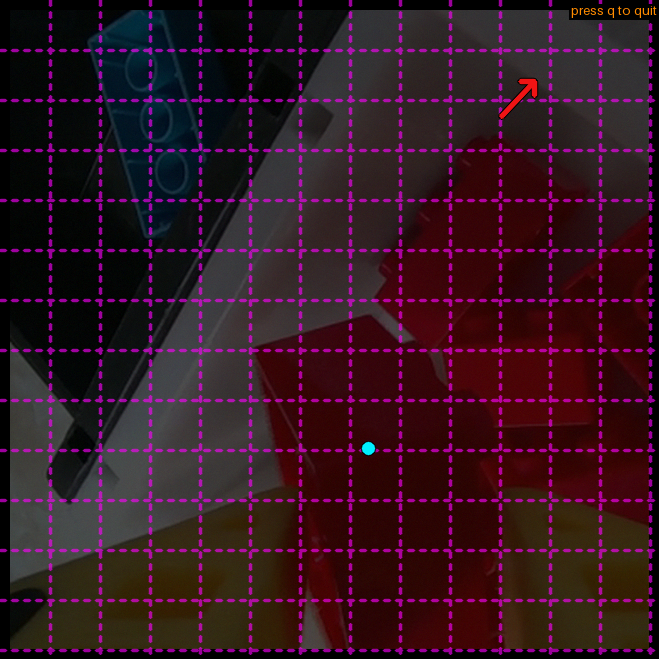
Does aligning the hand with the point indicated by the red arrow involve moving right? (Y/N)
Y.
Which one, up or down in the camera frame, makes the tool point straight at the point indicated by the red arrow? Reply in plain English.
That's a move up.
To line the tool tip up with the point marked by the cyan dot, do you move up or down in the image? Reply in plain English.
Go up.
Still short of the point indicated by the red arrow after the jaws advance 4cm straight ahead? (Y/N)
N.
